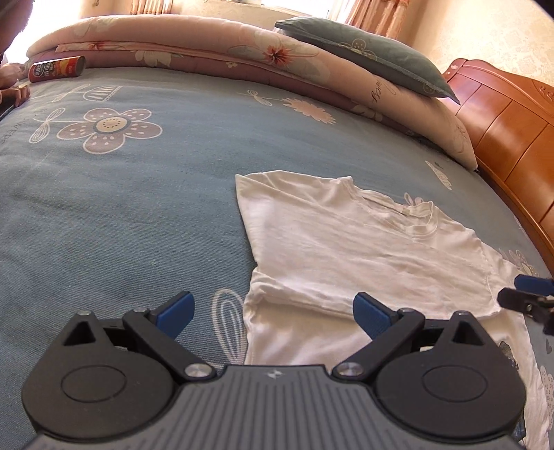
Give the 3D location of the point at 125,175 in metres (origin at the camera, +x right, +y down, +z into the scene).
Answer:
(-0.165, -0.064, 0.247)

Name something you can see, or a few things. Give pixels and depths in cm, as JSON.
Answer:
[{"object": "blue flowered bedsheet", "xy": [138, 208], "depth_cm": 22.0}, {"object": "white T-shirt", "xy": [364, 249], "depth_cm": 27.4}]

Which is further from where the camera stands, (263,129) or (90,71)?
(90,71)

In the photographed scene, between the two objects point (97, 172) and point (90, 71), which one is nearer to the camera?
point (97, 172)

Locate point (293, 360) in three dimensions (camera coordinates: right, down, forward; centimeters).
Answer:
(1.4, 8.8, 16.2)

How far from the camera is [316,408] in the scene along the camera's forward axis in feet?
0.155

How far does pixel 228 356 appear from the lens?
15.2cm

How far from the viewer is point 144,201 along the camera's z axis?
0.750 feet

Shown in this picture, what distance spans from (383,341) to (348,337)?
0.128 meters

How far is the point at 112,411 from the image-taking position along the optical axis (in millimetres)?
39

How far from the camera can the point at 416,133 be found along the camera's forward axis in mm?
802

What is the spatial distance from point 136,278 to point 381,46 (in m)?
1.005

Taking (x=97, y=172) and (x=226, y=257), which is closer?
(x=226, y=257)

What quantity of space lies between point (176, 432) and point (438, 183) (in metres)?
0.674

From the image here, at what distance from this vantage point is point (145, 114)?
14.26 inches

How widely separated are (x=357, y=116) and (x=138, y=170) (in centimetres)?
71.7

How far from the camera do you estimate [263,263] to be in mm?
209

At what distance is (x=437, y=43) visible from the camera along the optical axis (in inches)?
52.18
